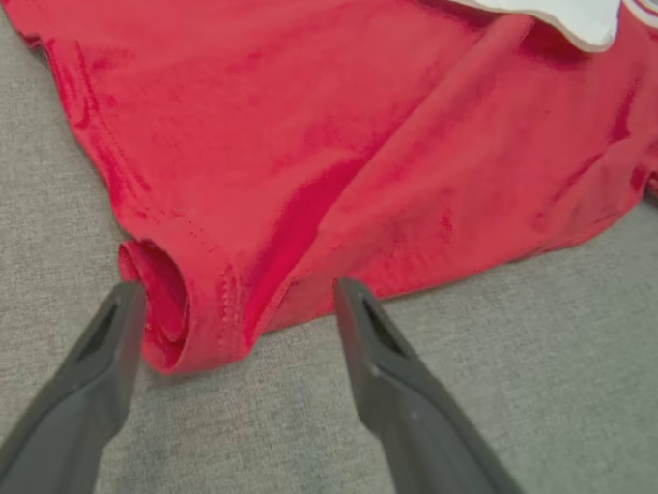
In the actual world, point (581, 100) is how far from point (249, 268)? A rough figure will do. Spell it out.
two hundred twenty-seven millimetres
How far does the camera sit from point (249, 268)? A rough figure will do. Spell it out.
one hundred fifty-one millimetres
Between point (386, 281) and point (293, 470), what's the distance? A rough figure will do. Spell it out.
seventy-two millimetres
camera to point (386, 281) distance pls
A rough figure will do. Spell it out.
one hundred eighty-two millimetres
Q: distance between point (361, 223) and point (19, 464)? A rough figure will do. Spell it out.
one hundred thirty millimetres
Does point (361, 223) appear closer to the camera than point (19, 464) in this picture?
no
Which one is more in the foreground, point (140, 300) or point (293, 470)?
point (140, 300)
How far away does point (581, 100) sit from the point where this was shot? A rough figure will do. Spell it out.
two hundred eighty-three millimetres
